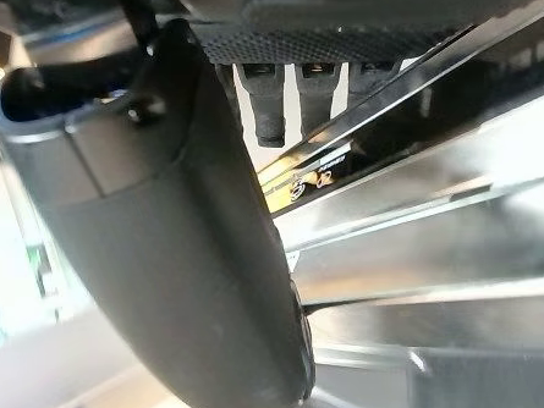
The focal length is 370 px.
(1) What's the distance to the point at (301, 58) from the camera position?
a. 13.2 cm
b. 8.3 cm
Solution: b. 8.3 cm
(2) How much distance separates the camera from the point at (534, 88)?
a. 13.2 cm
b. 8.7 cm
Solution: b. 8.7 cm
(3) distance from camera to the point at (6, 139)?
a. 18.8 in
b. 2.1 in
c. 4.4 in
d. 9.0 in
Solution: b. 2.1 in
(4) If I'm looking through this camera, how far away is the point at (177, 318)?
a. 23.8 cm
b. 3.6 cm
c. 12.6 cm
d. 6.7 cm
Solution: d. 6.7 cm
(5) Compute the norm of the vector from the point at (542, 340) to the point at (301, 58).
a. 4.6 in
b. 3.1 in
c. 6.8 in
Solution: a. 4.6 in
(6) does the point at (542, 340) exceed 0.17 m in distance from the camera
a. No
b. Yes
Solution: a. No
